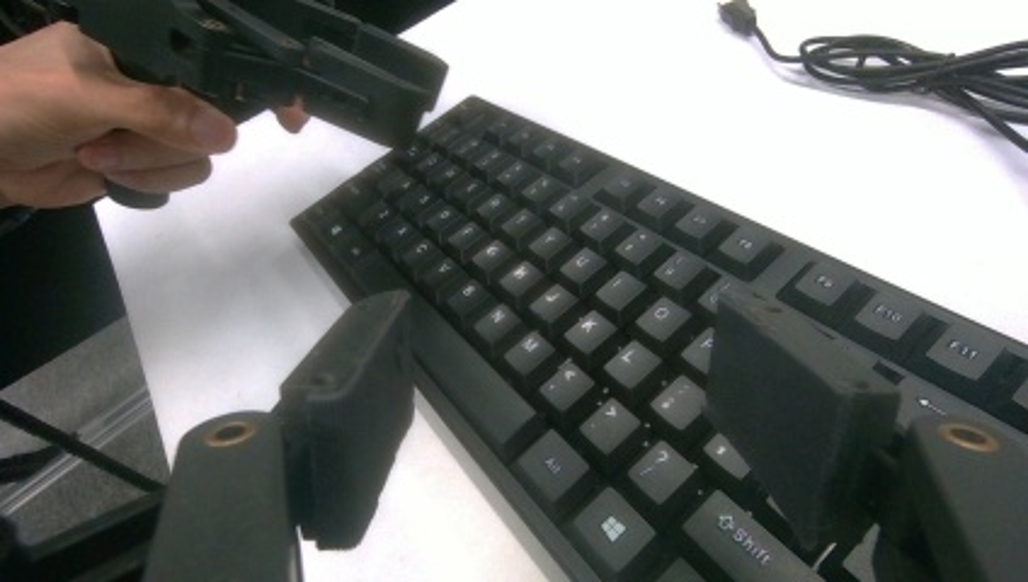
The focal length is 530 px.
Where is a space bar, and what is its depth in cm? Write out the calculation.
Pixel: (505, 420)
Edge pixels: (447, 397), (483, 361)
Apparent size = √((483 − 447)² + (397 − 361)²) = 51 px
Real size ≈ 1.7 cm
Distance = focal length × real size ÷ apparent size = 530 × 1.7 ÷ 51 = 17.7 cm
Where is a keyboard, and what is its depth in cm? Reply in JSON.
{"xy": [566, 260], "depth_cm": 20.3}
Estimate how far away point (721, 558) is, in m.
0.124
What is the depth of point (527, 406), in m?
0.165
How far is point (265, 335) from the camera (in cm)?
24.7
